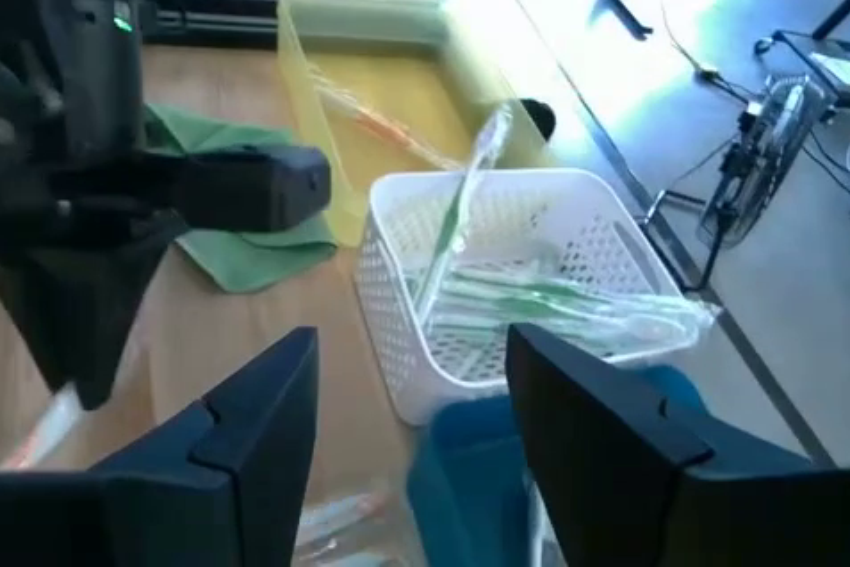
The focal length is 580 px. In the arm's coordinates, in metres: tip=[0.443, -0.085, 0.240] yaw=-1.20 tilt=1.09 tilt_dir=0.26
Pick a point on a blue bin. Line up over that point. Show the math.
Blue bin: pixel (469, 466)
Spot straight below the gripper: below the image
Offset right in the image ≈ 0.107 m
Offset up in the image ≈ 0.074 m
Image right, in the arm's axes = (cos(yaw), sin(yaw)) = (cos(-1.20), sin(-1.20)) = (0.362, -0.932)
Image up, in the arm's axes = (-sin(yaw), cos(yaw)) = (0.932, 0.362)
Move = offset right × image right + offset up × image up = 0.107 × (0.362, -0.932) + 0.074 × (0.932, 0.362) = (0.108, -0.073) m
Goal = tip + move = (0.443, -0.085) + (0.108, -0.073) = (0.551, -0.158) m
Length of the move = √(0.108² + (-0.073)²) = 0.130 m
Lined up to begin with (within 0.02 m)? 0.130 ≥ 0.02, so no
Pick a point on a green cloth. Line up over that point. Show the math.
Green cloth: pixel (246, 261)
Spot straight below the gripper: below the image
Offset right in the image ≈ -0.046 m
Offset up in the image ≈ 0.198 m
Image right, in the arm's axes = (cos(yaw), sin(yaw)) = (cos(-1.20), sin(-1.20)) = (0.362, -0.932)
Image up, in the arm's axes = (-sin(yaw), cos(yaw)) = (0.932, 0.362)
Move = offset right × image right + offset up × image up = -0.046 × (0.362, -0.932) + 0.198 × (0.932, 0.362) = (0.168, 0.115) m
Goal = tip + move = (0.443, -0.085) + (0.168, 0.115) = (0.611, 0.030) m
Length of the move = √(0.168² + 0.115²) = 0.204 m
Lined up to begin with (within 0.02 m)? 0.204 ≥ 0.02, so no
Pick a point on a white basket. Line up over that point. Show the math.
White basket: pixel (544, 209)
Spot straight below the gripper: below the image
Offset right in the image ≈ 0.170 m
Offset up in the image ≈ 0.258 m
Image right, in the arm's axes = (cos(yaw), sin(yaw)) = (cos(-1.20), sin(-1.20)) = (0.362, -0.932)
Image up, in the arm's axes = (-sin(yaw), cos(yaw)) = (0.932, 0.362)
Move = offset right × image right + offset up × image up = 0.170 × (0.362, -0.932) + 0.258 × (0.932, 0.362) = (0.302, -0.065) m
Goal = tip + move = (0.443, -0.085) + (0.302, -0.065) = (0.745, -0.150) m
Length of the move = √(0.302² + (-0.065)²) = 0.309 m
Lined up to begin with (within 0.02 m)? 0.309 ≥ 0.02, so no
